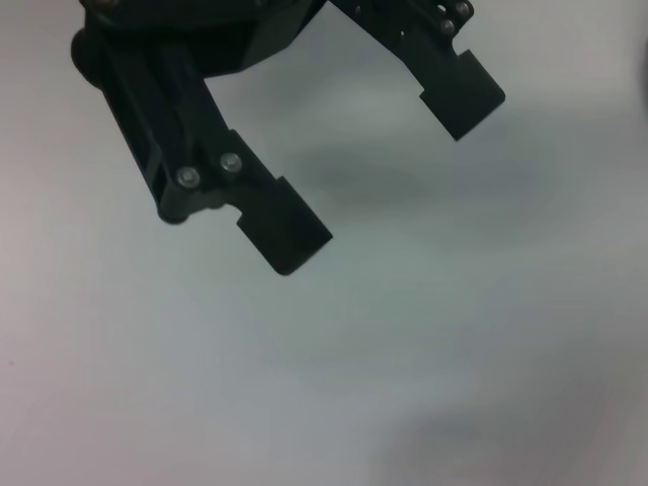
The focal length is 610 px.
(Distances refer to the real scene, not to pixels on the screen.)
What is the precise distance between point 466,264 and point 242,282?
8.7cm

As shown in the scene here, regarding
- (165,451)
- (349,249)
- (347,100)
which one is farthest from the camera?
(347,100)

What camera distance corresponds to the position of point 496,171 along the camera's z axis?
0.843 ft

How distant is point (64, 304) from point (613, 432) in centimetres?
20.4

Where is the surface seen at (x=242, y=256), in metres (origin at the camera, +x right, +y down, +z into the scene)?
(-0.035, 0.004, 0.245)

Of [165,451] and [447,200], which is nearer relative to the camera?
[165,451]

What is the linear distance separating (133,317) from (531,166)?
0.563 ft

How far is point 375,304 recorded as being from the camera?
9.15 inches

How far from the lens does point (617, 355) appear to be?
0.219m

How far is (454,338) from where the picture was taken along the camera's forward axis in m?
0.225

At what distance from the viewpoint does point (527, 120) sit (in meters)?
0.268

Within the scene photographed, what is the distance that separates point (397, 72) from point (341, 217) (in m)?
0.081

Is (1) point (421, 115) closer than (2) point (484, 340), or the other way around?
(2) point (484, 340)

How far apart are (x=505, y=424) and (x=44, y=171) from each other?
21.4 centimetres

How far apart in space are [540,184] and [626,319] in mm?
63

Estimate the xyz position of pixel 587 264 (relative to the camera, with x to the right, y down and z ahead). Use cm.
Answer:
(9.8, 0.7, 23.6)

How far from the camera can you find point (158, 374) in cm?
22.5

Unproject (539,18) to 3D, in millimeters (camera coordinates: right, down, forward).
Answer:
(100, -109, 296)

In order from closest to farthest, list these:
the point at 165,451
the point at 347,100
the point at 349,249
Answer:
the point at 165,451
the point at 349,249
the point at 347,100

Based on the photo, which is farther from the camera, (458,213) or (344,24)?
(344,24)

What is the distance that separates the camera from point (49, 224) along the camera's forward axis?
0.256 metres

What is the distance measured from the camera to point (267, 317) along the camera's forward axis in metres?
0.232

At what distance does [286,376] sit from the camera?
222 millimetres
